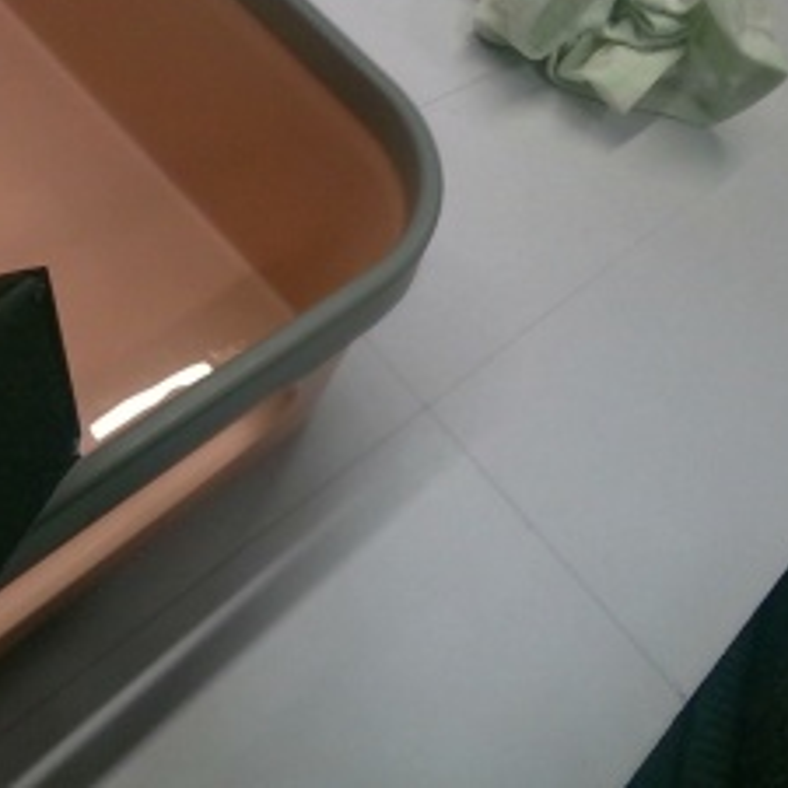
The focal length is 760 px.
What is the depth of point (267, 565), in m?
0.192
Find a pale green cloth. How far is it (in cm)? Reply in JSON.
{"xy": [639, 22], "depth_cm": 29.6}
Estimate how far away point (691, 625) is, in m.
0.216
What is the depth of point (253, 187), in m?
0.208
